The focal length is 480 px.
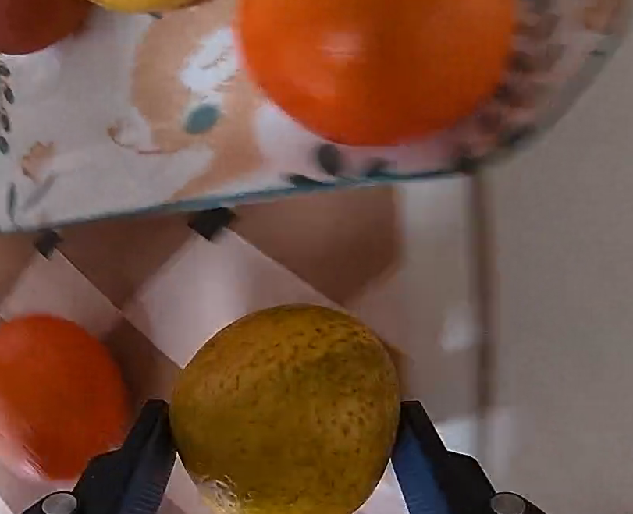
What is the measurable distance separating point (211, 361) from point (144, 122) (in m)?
0.097

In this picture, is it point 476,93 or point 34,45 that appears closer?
point 476,93

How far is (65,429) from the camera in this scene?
12.8 cm

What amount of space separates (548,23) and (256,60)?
0.078m

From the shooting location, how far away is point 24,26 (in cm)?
13.9

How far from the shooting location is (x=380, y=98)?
9.1 centimetres

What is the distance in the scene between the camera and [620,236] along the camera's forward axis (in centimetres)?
11.6

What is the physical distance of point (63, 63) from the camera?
173 mm

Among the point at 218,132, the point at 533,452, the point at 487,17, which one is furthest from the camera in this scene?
the point at 218,132

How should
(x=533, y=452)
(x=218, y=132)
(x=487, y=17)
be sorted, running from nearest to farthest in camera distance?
(x=487, y=17)
(x=533, y=452)
(x=218, y=132)

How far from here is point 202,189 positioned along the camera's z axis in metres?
0.126

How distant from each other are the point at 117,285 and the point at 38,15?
0.354 feet

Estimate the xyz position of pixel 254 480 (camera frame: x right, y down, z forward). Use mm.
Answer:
(-12, 45, 89)

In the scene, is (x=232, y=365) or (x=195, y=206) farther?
(x=195, y=206)

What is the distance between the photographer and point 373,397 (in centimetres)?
9.6

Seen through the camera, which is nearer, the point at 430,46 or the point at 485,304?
the point at 430,46

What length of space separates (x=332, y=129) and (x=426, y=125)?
20 millimetres

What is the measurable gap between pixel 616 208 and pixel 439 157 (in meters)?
0.058

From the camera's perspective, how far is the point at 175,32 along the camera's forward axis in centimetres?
15.4

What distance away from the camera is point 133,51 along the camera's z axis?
160mm

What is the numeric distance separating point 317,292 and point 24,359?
0.095 meters

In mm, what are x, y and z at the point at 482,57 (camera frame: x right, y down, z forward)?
(34, -40, 87)

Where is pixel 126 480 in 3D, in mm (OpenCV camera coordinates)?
(-36, 42, 79)
